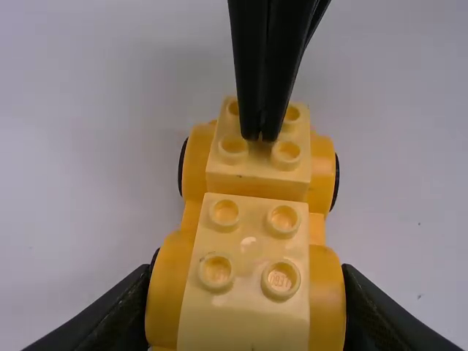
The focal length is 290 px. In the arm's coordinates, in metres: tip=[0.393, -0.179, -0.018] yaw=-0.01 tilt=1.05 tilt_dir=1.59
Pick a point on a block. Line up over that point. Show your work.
Block: pixel (246, 301)
Spot straight below the gripper: (241, 281)
Offset right in the picture ≈ 0.002 m
Offset up in the picture ≈ -0.010 m
Picture right, in the arm's axes = (cos(yaw), sin(yaw)) = (cos(-0.01), sin(-0.01)) = (1.000, -0.010)
Picture up, in the arm's axes = (-sin(yaw), cos(yaw)) = (0.010, 1.000)
Move = offset right × picture right + offset up × picture up = 0.002 × (1.000, -0.010) + (-0.010) × (0.010, 1.000) = (0.002, -0.010) m
Goal = tip + move = (0.393, -0.179) + (0.002, -0.010) = (0.395, -0.189) m
Distance to move = √(0.002² + (-0.010)²) = 0.010 m
Lined up before moving (within 0.02 m)? 0.010 < 0.02, so yes
